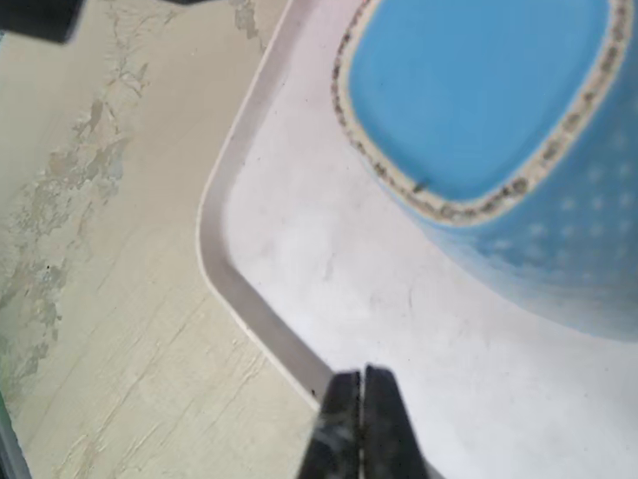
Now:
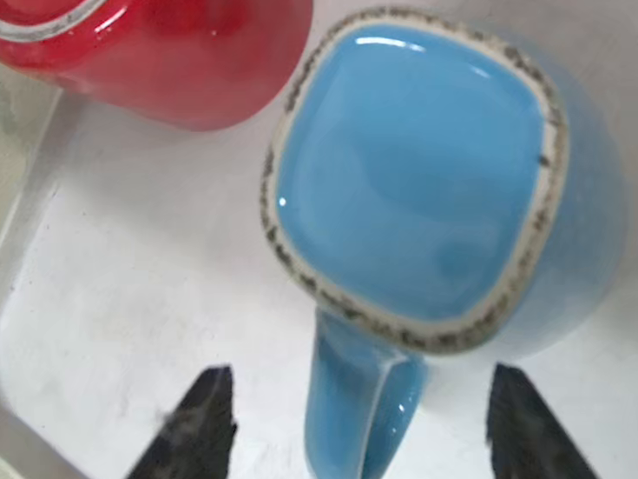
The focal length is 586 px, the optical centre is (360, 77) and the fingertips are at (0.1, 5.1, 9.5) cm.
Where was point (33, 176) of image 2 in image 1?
[267, 66]
